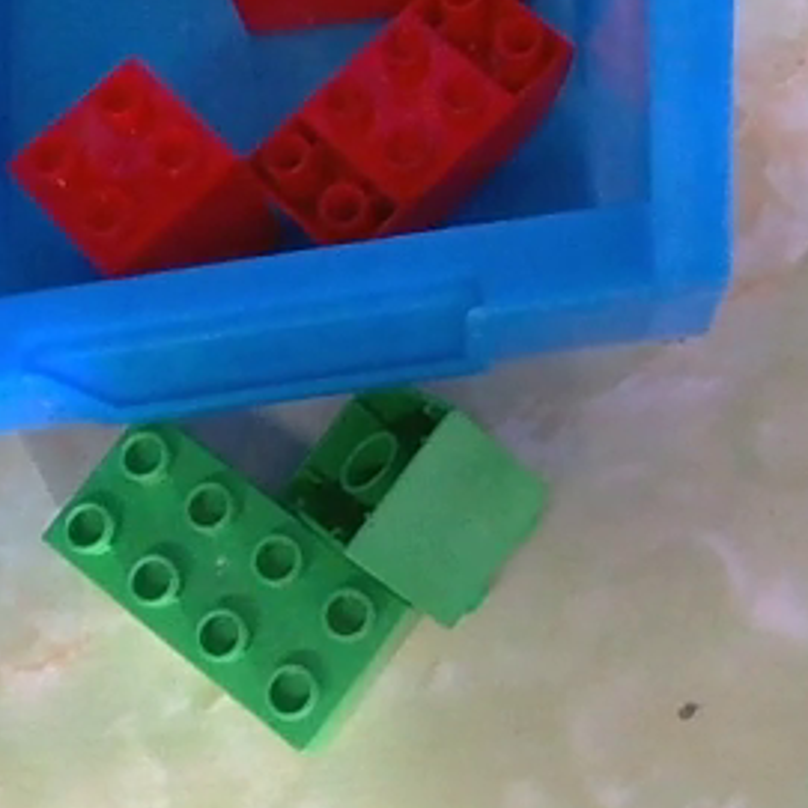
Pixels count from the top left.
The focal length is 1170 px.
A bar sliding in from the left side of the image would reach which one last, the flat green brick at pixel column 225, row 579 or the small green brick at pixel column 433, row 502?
the small green brick
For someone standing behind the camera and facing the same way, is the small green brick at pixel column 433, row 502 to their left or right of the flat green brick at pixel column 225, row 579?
right
